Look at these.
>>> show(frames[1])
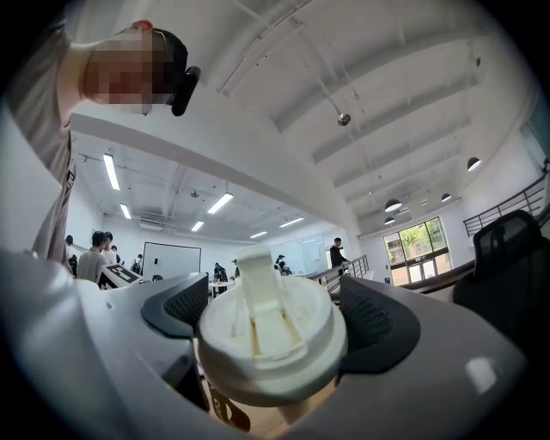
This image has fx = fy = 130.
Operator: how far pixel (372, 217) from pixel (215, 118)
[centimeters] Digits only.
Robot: 735
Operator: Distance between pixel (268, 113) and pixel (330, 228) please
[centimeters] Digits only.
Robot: 471
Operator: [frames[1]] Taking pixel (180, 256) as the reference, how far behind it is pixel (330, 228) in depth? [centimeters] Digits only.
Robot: 288
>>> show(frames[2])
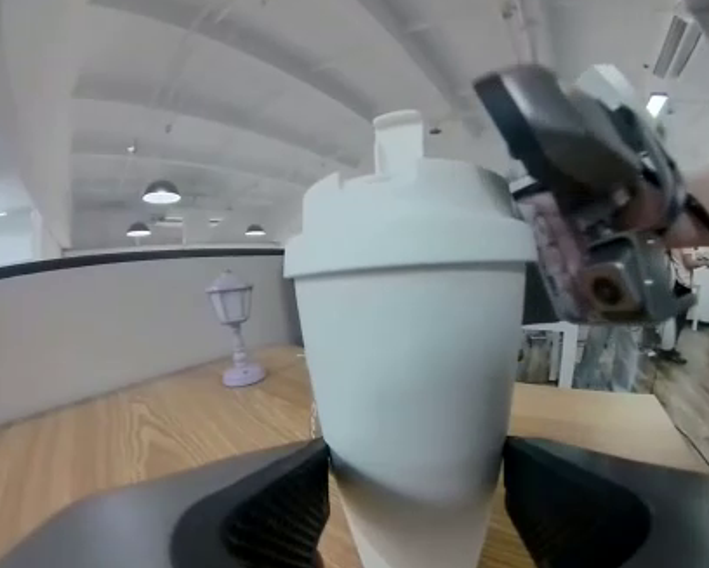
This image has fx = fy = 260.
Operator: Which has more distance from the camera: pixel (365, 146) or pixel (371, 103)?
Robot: pixel (365, 146)
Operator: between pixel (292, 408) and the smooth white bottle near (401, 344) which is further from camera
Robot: pixel (292, 408)
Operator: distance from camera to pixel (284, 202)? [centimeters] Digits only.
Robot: 696
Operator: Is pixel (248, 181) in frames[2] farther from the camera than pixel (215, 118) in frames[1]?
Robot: Yes.
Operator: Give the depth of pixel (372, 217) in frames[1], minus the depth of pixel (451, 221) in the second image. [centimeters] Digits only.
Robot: 566
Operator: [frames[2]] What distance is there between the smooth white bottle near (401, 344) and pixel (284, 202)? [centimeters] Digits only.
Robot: 747
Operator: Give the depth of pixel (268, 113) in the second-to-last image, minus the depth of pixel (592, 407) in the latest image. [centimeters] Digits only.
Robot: 185
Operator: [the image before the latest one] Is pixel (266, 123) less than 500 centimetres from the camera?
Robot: Yes.
